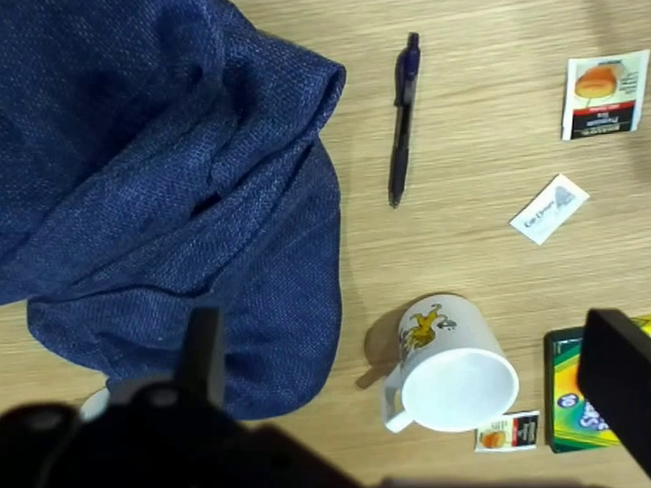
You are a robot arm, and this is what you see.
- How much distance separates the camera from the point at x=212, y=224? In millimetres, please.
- approximately 481 mm
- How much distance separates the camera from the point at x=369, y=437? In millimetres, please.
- approximately 732 mm
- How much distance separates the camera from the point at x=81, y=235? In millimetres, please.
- approximately 446 mm
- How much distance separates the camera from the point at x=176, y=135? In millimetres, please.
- approximately 408 mm
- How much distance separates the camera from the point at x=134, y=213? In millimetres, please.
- approximately 434 mm
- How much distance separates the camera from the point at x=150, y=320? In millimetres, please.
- approximately 525 mm
